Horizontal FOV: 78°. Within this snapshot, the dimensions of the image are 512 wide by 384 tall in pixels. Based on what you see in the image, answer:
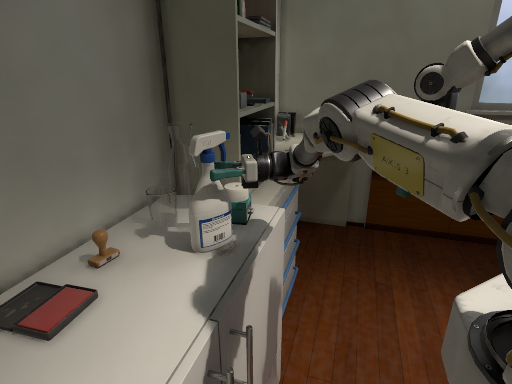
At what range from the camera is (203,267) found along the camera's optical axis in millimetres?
674

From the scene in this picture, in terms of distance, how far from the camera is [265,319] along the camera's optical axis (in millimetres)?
869

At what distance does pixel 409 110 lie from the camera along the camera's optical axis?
1.098ft

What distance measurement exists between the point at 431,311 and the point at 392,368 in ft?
1.605

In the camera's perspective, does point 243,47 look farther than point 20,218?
Yes

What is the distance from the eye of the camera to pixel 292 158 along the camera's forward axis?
2.179 ft

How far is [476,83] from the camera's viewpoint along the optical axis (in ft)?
6.819

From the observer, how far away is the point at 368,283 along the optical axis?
6.244 feet

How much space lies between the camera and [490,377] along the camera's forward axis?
9.41 inches

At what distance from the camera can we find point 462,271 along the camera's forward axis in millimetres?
2012

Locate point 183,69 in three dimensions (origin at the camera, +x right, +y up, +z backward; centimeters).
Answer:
(-23.2, 39.2, -101.0)

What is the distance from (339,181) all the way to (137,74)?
1897 mm

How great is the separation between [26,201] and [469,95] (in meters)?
2.450

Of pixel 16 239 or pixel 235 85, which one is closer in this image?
pixel 16 239

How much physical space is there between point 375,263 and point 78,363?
1.971 metres

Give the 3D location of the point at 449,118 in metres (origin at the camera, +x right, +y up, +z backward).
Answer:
(0.184, 0.070, -0.301)

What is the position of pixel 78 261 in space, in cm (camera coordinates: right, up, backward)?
(-39.3, -15.4, -69.9)

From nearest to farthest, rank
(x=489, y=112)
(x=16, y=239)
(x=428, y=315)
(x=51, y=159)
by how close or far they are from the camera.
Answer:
(x=16, y=239)
(x=51, y=159)
(x=428, y=315)
(x=489, y=112)

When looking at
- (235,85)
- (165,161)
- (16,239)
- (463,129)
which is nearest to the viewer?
(463,129)

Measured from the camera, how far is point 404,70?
214.5 centimetres

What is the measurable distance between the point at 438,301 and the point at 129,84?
6.085 feet

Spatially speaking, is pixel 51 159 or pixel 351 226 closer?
pixel 51 159

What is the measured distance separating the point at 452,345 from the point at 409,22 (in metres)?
2.280
